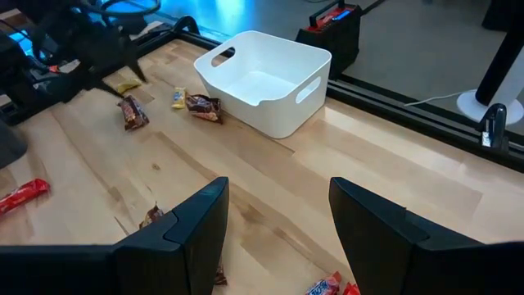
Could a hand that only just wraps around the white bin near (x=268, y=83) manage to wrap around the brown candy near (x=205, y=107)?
yes
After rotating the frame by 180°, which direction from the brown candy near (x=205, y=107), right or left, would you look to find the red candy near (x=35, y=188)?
right
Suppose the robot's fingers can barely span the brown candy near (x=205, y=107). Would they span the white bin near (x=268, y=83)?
no
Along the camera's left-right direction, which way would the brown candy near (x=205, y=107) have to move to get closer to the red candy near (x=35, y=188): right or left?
left
